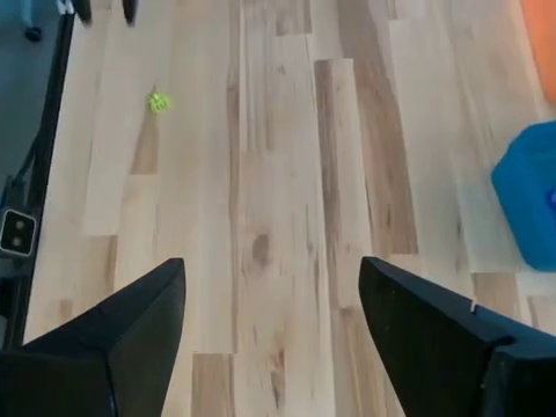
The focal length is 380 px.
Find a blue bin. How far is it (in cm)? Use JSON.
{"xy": [555, 154], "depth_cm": 36.3}
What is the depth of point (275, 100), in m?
0.43
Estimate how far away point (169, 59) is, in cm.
46.8
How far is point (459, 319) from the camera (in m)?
0.07
